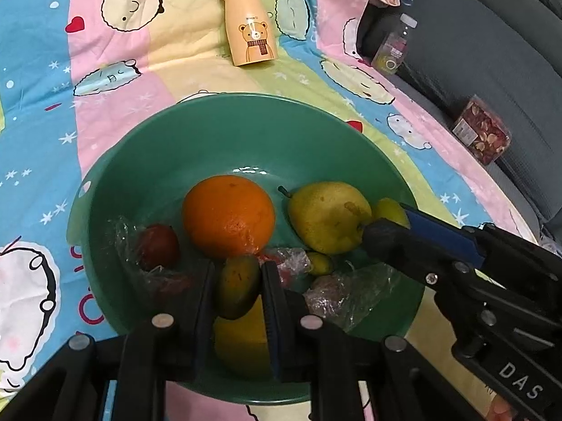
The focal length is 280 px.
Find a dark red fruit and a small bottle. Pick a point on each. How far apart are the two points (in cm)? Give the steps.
Dark red fruit: pixel (160, 246), depth ≈ 17.9 cm
Small bottle: pixel (394, 44), depth ≈ 48.4 cm
Difference in the image plane ≈ 55.2 cm
Depth difference = 48.4 - 17.9 = 30.5 cm
Straight-line distance = √(difference in the image plane² + depth difference²) = √(55.2² + 30.5²) = 63.1 cm
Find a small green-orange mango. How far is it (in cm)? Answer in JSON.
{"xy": [237, 286], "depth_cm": 10.6}
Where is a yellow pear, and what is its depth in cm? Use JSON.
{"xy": [327, 211], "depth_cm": 18.5}
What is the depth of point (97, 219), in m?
0.138
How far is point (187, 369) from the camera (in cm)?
6.5
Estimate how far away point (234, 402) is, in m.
0.090
